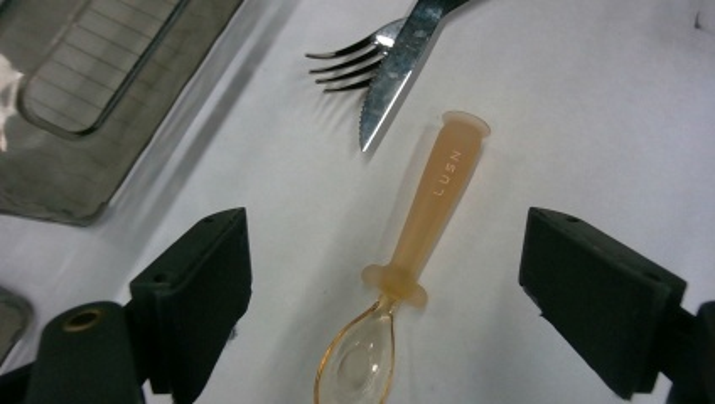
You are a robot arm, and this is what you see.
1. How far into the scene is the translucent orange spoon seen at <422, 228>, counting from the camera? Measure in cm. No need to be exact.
15 cm.
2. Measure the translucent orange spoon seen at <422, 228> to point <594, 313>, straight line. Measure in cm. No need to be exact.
8 cm.
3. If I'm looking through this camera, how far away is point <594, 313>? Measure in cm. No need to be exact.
7 cm.
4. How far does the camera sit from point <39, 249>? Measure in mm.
156 mm.
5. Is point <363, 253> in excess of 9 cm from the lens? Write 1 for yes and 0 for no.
1
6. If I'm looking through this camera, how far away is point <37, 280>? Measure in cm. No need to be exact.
15 cm.
